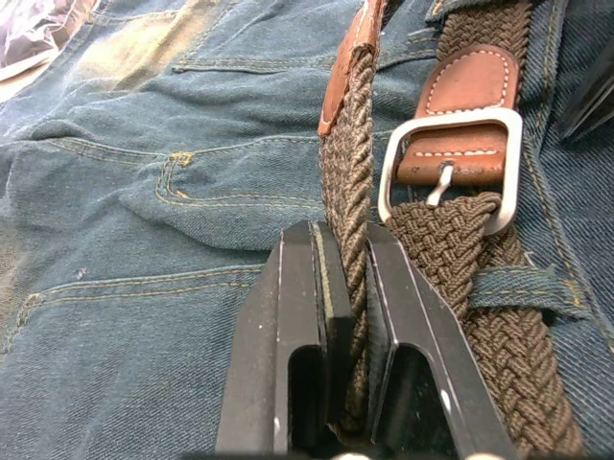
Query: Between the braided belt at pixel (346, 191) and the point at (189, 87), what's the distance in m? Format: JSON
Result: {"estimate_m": 0.23}
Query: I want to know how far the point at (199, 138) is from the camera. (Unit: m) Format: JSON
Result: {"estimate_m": 0.23}
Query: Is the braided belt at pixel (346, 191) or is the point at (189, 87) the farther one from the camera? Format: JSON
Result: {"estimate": "point at (189, 87)"}
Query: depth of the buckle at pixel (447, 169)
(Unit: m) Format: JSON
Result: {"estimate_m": 0.12}
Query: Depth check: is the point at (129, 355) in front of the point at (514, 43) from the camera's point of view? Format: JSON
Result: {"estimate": false}
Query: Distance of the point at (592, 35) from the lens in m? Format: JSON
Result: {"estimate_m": 0.13}
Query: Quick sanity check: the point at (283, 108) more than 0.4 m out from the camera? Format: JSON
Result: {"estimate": false}
